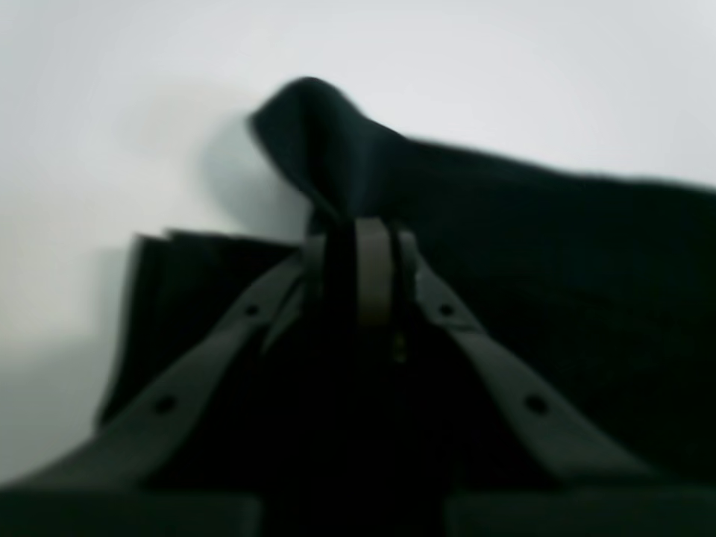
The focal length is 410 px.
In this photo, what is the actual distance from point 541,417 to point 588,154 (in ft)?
0.394

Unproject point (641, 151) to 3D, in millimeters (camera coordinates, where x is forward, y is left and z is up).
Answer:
(148, -103, 43)

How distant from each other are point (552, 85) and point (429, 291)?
114 mm

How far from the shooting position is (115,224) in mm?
135

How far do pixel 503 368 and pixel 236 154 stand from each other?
0.115m

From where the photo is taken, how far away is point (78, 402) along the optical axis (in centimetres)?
11.6

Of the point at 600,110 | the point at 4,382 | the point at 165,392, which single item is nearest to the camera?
the point at 165,392

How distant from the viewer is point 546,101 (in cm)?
15.5

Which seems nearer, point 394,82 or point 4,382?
point 4,382

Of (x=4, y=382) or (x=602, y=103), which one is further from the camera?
(x=602, y=103)

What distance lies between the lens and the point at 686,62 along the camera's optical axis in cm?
16.3

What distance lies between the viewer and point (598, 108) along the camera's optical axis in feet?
0.507

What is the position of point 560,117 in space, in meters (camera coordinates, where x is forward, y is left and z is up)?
(0.153, -0.076, 0.057)

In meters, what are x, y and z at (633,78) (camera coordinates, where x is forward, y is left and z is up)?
(0.160, -0.109, 0.075)

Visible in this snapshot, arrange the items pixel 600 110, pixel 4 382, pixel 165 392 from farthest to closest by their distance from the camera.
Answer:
pixel 600 110 → pixel 4 382 → pixel 165 392

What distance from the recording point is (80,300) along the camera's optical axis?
126 mm

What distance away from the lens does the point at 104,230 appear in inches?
5.29

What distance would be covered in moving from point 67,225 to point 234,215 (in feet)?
0.186

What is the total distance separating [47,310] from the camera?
0.409ft

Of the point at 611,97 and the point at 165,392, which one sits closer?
the point at 165,392

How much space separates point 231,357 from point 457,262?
0.085m

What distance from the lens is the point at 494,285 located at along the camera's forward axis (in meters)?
0.134

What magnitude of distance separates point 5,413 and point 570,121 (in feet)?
0.686
